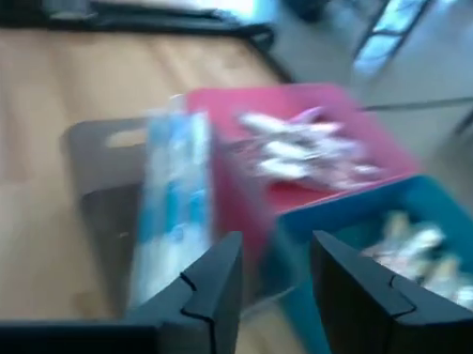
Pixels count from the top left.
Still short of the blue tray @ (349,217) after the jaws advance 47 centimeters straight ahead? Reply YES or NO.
NO
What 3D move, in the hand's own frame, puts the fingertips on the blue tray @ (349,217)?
Move 102 millimeters to the right, 116 millimeters down and 271 millimeters forward.
